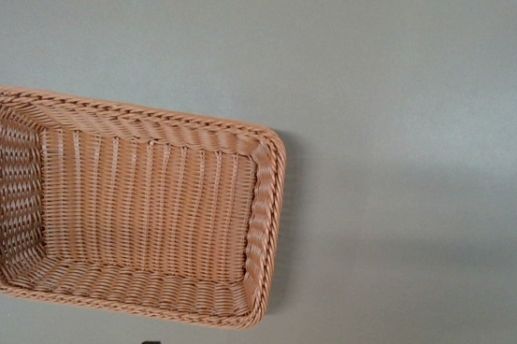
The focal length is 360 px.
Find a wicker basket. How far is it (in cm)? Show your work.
Pixel: (149, 223)
Edges: (112, 309), (143, 106)
Apparent size = √((143 − 112)² + (309 − 106)²) = 205 px
Actual size ≈ 24.5 cm
Distance from the camera = focal length × actual size ÷ apparent size = 360 × 24.5 ÷ 205 = 43.0 cm
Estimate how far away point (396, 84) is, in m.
0.44
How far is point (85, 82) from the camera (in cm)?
44.0
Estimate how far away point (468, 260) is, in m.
0.49
